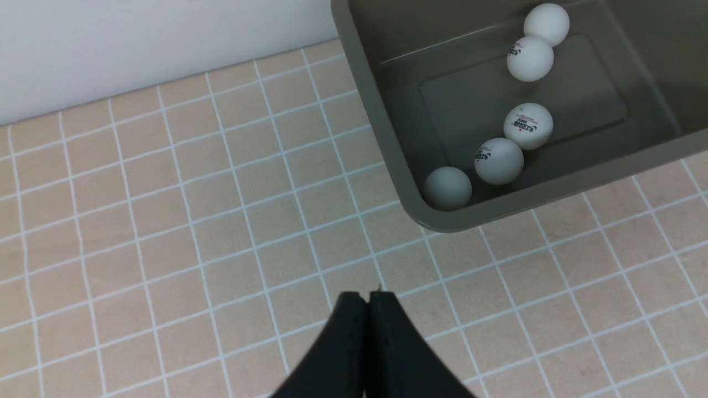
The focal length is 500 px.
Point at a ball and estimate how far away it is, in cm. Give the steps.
Location: (529, 58)
Edges: (507, 59), (553, 59)
Size in the image = 553 - 507 = 46 px
Physical size ≈ 3.9 cm
Depth = focal length * physical size / size in the image = 500 * 3.9 / 46 = 42.4 cm
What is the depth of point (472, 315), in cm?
40.9
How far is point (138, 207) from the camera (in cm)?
45.0
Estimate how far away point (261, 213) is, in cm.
44.4
